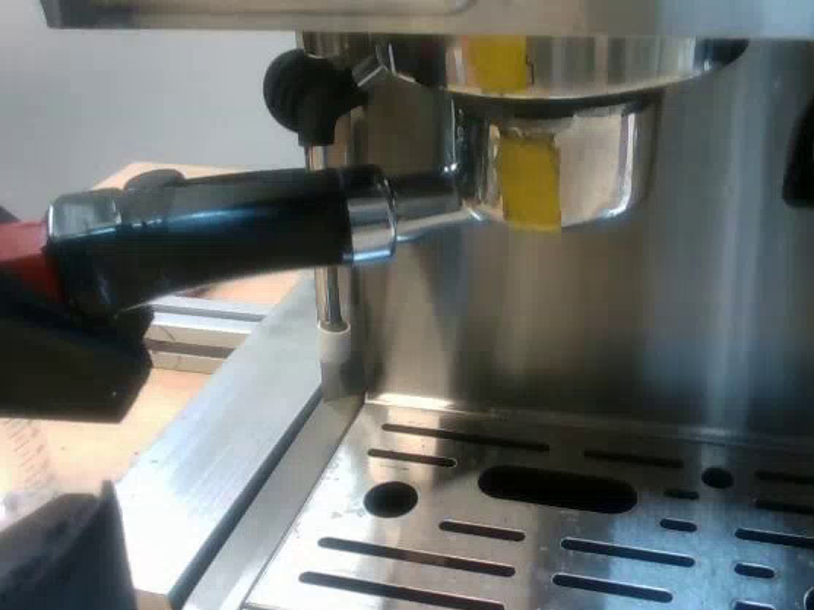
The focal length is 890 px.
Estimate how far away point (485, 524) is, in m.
0.300
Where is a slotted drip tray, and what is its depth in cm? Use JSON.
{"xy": [615, 556], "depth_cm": 28.5}
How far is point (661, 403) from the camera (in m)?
0.333
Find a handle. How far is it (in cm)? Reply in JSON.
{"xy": [124, 247], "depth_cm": 21.5}
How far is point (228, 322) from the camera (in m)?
0.476
